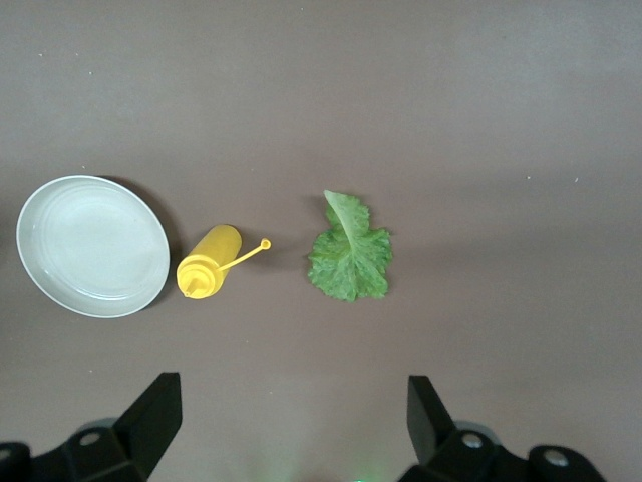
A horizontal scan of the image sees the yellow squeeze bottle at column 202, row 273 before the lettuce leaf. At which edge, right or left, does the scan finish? right
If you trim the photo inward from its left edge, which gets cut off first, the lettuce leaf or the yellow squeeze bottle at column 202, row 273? the yellow squeeze bottle
